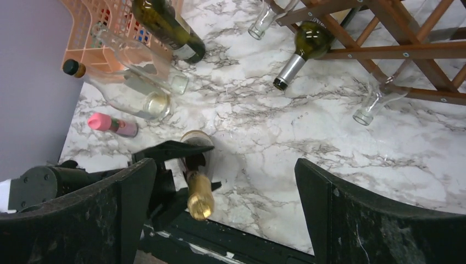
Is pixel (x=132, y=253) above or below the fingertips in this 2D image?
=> below
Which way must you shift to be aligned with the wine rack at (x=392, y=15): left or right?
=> right
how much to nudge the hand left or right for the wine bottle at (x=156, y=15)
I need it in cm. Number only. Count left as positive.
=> +14.8
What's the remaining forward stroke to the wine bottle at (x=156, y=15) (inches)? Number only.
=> 15.7
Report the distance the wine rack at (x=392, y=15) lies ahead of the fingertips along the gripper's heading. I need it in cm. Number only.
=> 21.6
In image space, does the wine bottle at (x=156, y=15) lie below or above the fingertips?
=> above
